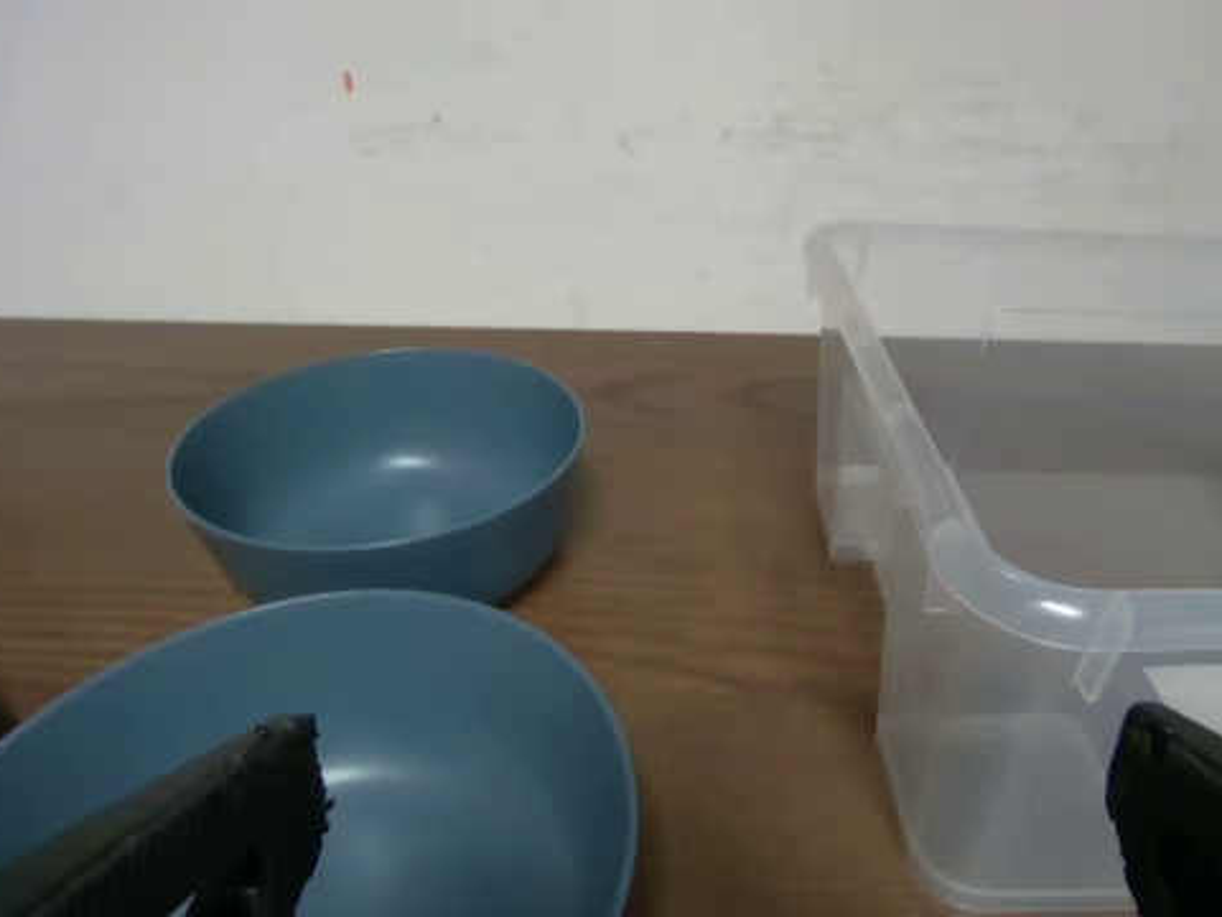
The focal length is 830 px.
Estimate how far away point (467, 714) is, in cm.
25.9
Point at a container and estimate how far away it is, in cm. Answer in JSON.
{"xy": [1070, 378], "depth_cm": 42.0}
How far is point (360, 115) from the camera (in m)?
0.528
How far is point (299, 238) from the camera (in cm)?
57.0
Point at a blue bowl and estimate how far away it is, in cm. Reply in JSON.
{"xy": [370, 475], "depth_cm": 40.6}
